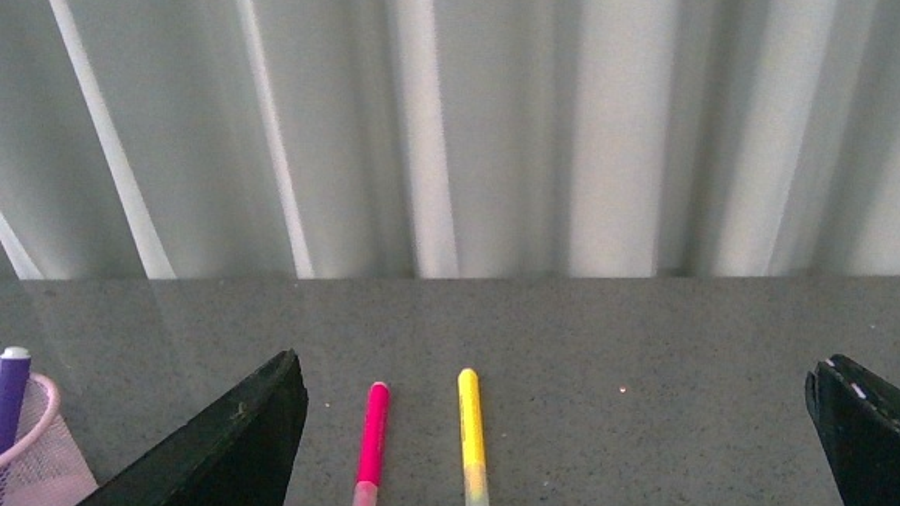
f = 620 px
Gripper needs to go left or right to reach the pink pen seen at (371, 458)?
Left.
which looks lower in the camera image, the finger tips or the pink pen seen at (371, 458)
The pink pen seen at (371, 458).
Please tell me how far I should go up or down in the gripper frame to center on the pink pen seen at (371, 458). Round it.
Down 11 inches.
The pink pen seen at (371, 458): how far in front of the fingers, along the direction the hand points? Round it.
Around 9 inches.
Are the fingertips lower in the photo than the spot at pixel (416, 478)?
No.
